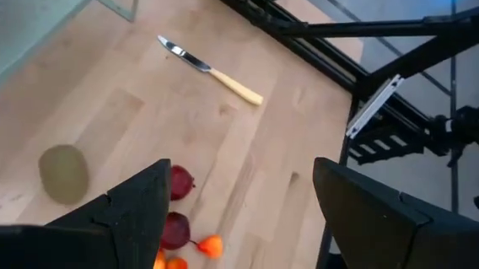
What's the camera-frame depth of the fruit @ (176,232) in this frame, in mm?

338 mm.

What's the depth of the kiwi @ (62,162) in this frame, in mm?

312 mm.

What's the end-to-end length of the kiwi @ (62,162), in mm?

74 mm.

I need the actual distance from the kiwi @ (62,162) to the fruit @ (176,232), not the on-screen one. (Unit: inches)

6.2 in.

